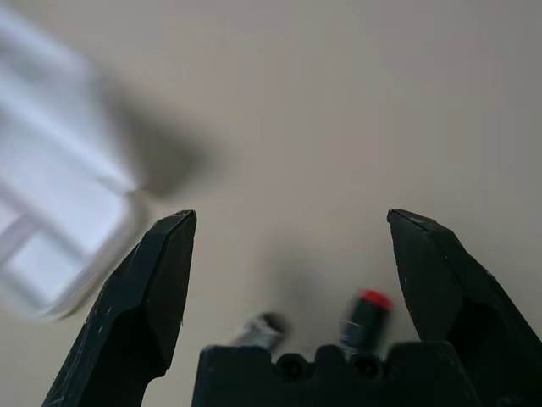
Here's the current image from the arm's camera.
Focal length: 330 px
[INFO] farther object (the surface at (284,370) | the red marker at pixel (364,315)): The red marker at pixel (364,315)
